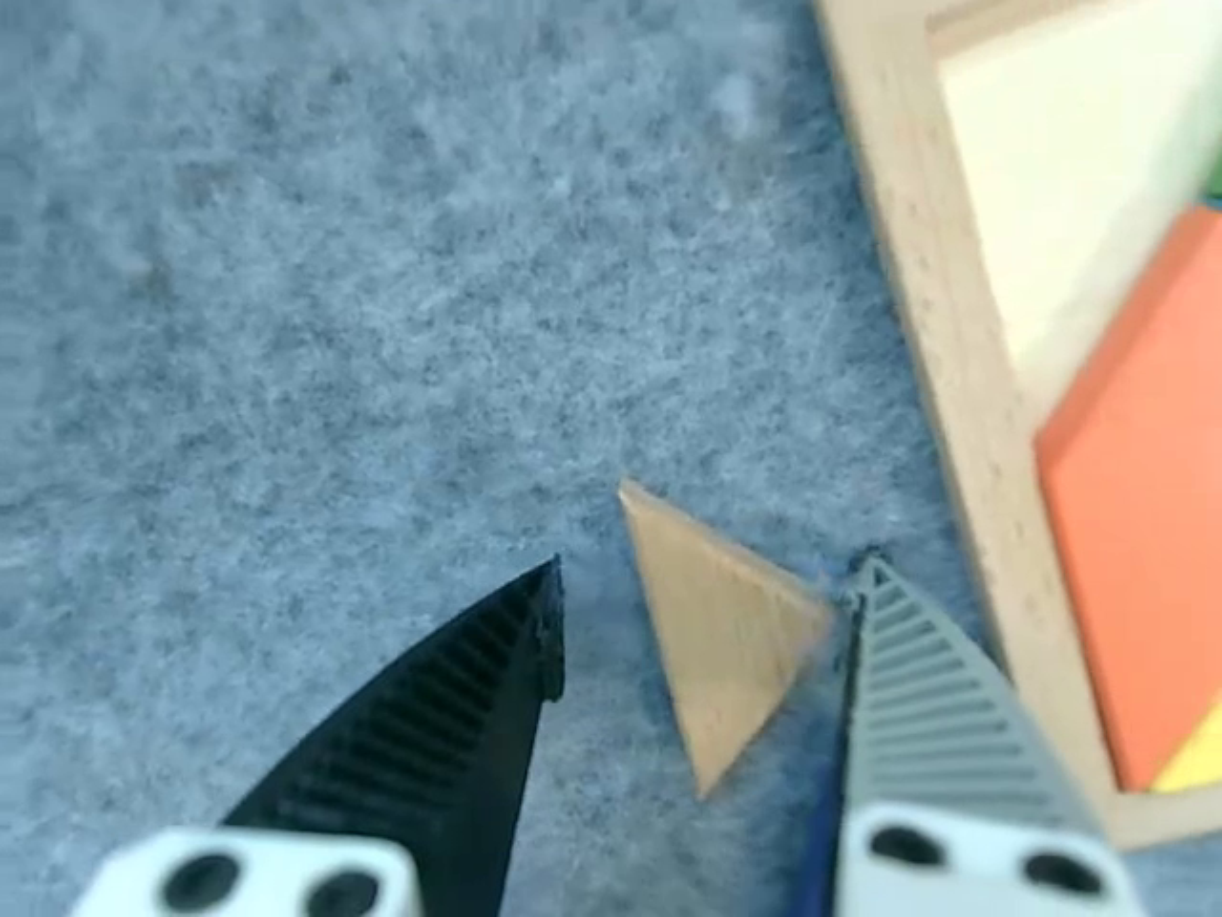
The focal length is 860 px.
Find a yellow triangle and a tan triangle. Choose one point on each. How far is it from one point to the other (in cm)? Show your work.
Yellow triangle: pixel (1194, 768), depth ~ 11.0 cm
Tan triangle: pixel (739, 621), depth ~ 11.6 cm
Difference across the image ~ 6.0 cm
Depth difference = 11.6 - 11.0 = 0.6 cm
Distance = sqrt(difference across the image**2 + depth difference**2) = sqrt(6.0**2 + 0.6**2) = 6.0 cm
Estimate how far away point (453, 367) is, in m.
0.112
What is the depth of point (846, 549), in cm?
11.5
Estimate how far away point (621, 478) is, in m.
0.115
